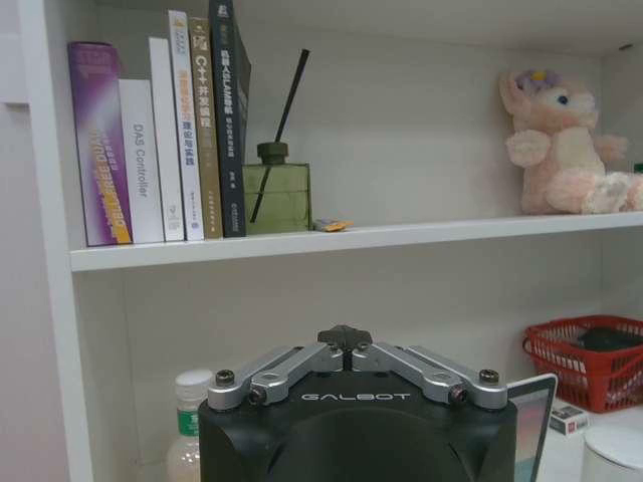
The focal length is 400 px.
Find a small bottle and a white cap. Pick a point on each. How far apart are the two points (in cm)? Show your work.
Small bottle: pixel (184, 461), depth ≈ 39.8 cm
White cap: pixel (193, 384), depth ≈ 40.2 cm
Offset across the image ≈ 7.8 cm
Depth offset = 40.2 - 39.8 = 0.4 cm
Straight-line distance = √(offset across the image² + depth offset²) = √(7.8² + 0.4²) = 7.8 cm
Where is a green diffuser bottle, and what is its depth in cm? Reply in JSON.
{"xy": [275, 185], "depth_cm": 51.3}
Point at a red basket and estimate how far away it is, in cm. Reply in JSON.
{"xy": [601, 382], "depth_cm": 66.0}
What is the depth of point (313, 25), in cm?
62.9
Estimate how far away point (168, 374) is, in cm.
60.5
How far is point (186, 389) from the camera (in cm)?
40.0
